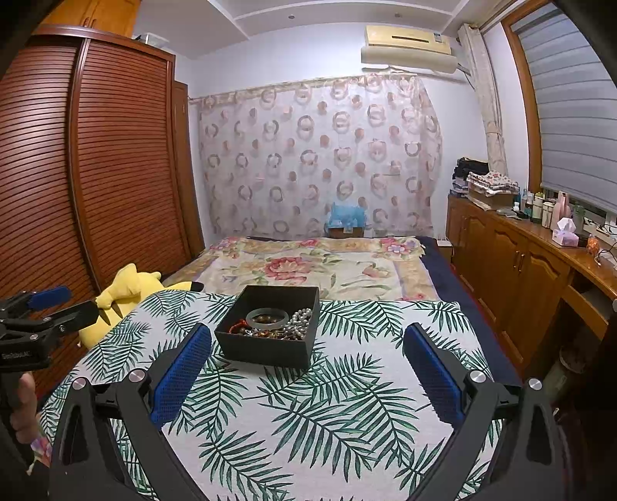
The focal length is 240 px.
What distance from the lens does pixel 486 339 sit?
0.60m

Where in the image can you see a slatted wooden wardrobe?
(96, 174)

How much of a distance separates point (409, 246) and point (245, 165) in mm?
1641

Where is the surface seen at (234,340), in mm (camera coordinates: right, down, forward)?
(-97, 107, 293)

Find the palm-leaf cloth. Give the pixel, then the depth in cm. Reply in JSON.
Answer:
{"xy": [339, 401], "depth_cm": 24.6}

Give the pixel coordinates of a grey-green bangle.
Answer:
(267, 317)

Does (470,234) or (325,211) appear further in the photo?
(325,211)

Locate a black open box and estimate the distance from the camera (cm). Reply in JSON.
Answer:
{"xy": [266, 349], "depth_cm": 28.9}

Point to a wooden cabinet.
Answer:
(513, 266)

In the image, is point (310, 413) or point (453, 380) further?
point (310, 413)

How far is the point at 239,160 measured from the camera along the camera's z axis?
209.1cm

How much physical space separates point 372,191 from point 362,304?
1.83 meters

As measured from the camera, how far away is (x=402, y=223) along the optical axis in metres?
2.06

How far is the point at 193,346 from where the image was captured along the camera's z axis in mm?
92

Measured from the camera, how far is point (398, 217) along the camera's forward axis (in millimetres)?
2048

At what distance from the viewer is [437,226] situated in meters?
2.03

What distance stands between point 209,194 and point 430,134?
7.365ft

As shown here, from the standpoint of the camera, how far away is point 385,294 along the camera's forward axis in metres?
0.94

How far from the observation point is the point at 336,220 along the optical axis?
6.979 feet

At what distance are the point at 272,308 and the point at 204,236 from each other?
2360 mm

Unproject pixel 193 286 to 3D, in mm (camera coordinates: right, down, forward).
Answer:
(-444, 102, 851)

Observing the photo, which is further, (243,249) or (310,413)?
(243,249)

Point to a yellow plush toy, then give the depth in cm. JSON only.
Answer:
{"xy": [127, 297], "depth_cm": 63.4}
